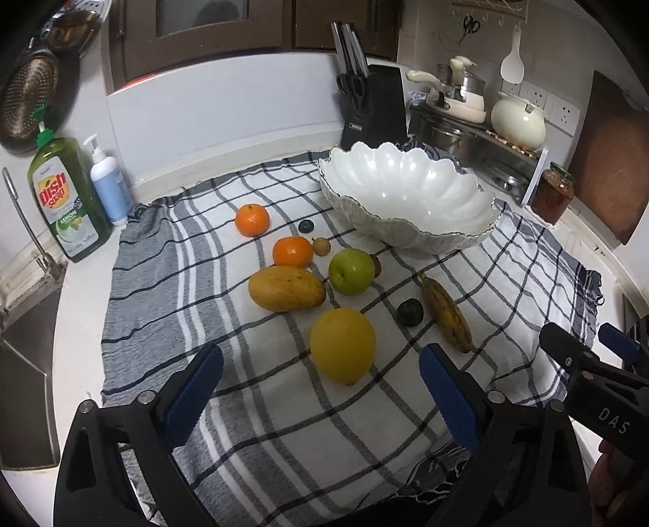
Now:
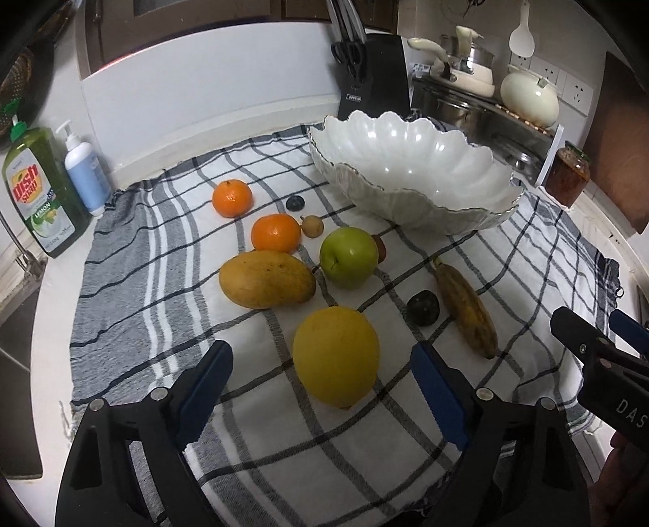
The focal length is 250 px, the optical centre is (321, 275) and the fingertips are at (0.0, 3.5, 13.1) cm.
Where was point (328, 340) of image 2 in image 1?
[338, 331]
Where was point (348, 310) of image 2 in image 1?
[353, 311]
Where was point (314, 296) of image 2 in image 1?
[324, 301]
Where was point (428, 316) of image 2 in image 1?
[414, 319]
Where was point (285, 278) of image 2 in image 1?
[303, 287]
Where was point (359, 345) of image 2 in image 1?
[361, 338]
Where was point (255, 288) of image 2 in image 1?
[279, 294]
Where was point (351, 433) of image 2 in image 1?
[354, 407]
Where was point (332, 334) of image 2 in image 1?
[341, 329]
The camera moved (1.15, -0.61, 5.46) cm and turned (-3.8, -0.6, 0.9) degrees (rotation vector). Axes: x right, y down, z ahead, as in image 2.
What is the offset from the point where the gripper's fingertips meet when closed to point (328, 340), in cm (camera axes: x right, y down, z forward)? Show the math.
In image 1: (338, 331)
Lens distortion: small
Corrected for the turn = (338, 331) rotated by (3.8, 0.6, -0.9) degrees = (341, 314)
Shift in y = 314 - 340 = -26 px
Pixels from centre = 314 - 275 = 39 px
Depth = (focal length × move down - pixels from centre × move ahead) / shift = (250 × (-0.61) - 39 × 5.46) / (-26) = (-152.5 - 212.94) / (-26) = -365.44 / (-26) = 14.1 cm
Right of the camera = (x - centre x) × depth / focal length = (328 - 321) × 14.1 / 250 = 0.4 cm
Down from the camera = (y - centre y) × depth / focal length = (340 - 275) × 14.1 / 250 = 3.7 cm
From the fingertips = (right, down, depth) - fingertips = (0.4, 3.7, 14.1) - (0.0, 3.5, 13.1) = (0.4, 0.2, 1.0) cm
Between the fingers? maybe
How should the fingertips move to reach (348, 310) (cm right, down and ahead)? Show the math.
In image 1: (353, 311)
Lens distortion: small
Corrected for the turn = (353, 311) rotated by (3.8, 0.6, -0.9) degrees = (356, 294)
Shift in y = 294 - 310 = -16 px
Pixels from centre = 294 - 275 = 19 px
Depth = (focal length × move down - pixels from centre × move ahead) / shift = (250 × (-0.61) - 19 × 5.46) / (-16) = (-152.5 - 103.74) / (-16) = -256.24 / (-16) = 16.0 cm
Right of the camera = (x - centre x) × depth / focal length = (348 - 321) × 16.0 / 250 = 1.7 cm
Down from the camera = (y - centre y) × depth / focal length = (310 - 275) × 16.0 / 250 = 2.2 cm
From the fingertips = (right, down, depth) - fingertips = (1.7, 2.2, 16.0) - (0.0, 3.5, 13.1) = (1.7, -1.3, 2.9) cm
Between the fingers? no
